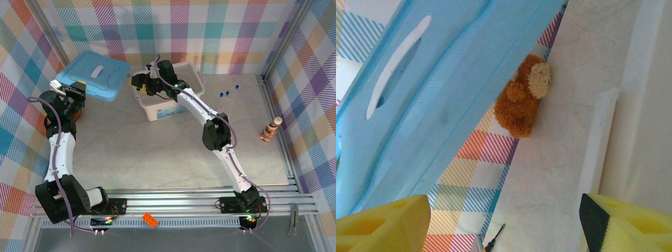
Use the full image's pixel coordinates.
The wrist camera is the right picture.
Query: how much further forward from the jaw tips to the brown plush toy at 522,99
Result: ~35.3 cm
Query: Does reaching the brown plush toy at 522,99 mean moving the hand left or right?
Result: right
